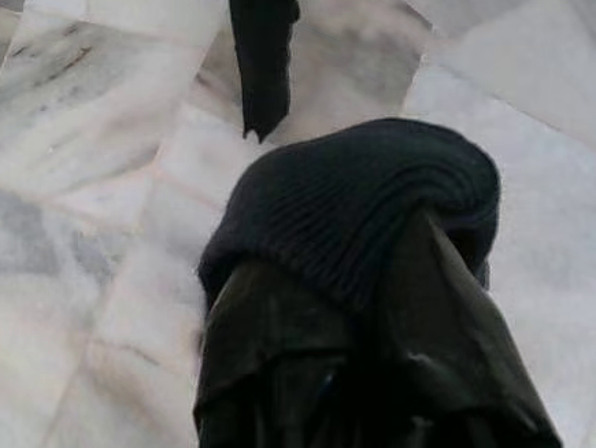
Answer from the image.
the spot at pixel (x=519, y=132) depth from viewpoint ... 0.78 metres
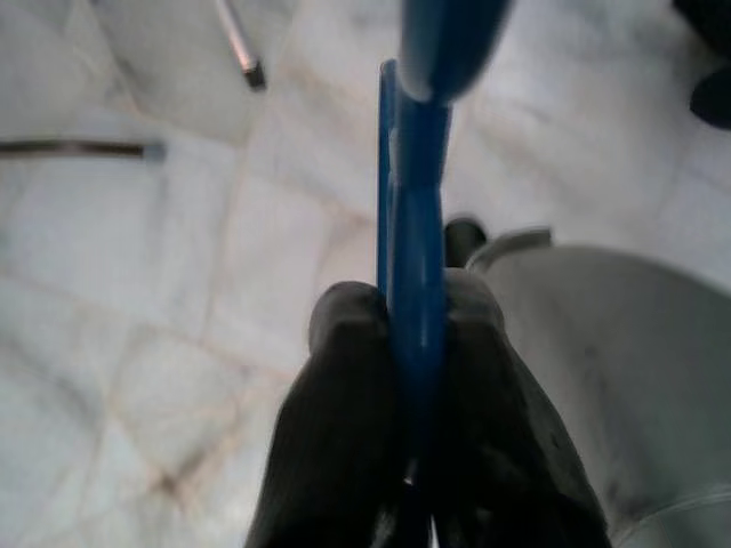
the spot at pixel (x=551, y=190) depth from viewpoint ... 0.61 metres
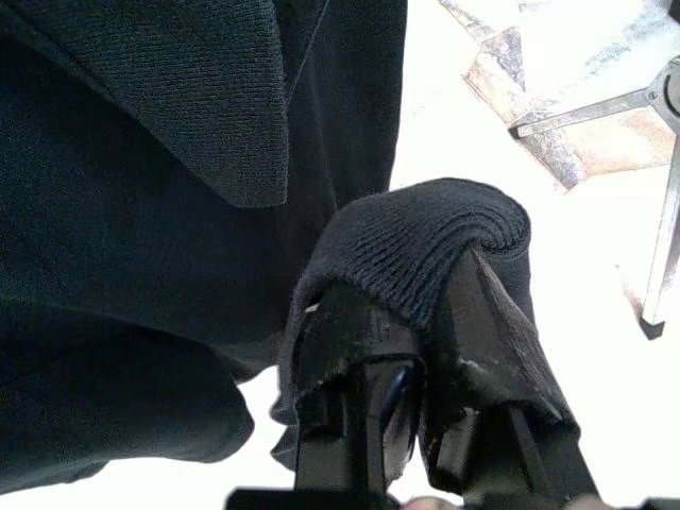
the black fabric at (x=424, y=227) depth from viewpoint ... 0.07 metres
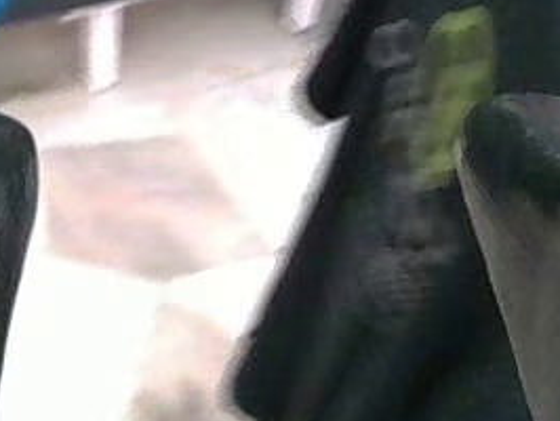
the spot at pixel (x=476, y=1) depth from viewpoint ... 0.36 metres
